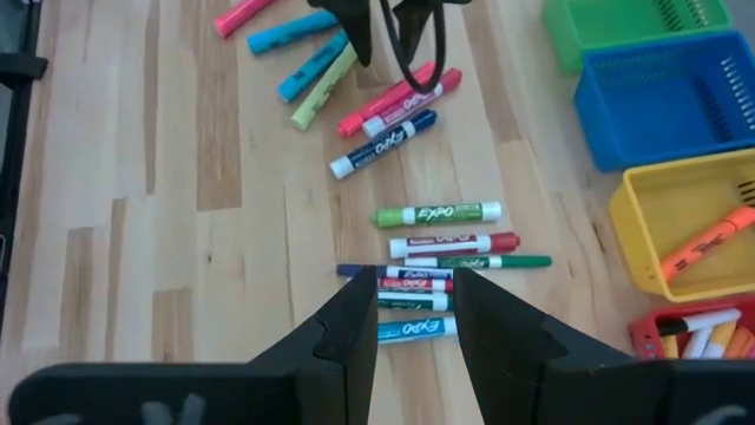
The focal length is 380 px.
Please report the left/right offset of the orange marker at (706, 242) from the gripper.
1: left: 285 millimetres
2: right: 285 millimetres
Answer:
2
What's the approach distance from the fingertips to the orange marker at (706, 242)?
1: 218 millimetres
2: 341 millimetres
3: 534 millimetres
Answer:
1
